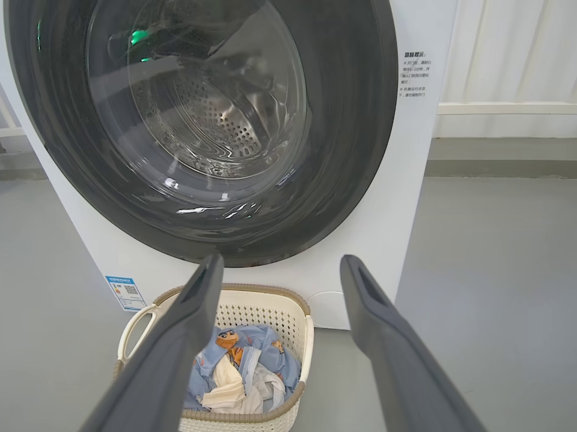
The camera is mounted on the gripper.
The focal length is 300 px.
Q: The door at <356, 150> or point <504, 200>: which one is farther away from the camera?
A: point <504, 200>
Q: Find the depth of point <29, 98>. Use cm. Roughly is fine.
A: ~34 centimeters
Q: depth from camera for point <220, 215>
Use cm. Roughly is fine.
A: ~41 centimeters
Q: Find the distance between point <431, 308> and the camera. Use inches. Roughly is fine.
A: ~25 inches
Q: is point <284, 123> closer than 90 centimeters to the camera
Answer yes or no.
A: yes
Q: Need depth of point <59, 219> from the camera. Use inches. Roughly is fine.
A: ~39 inches
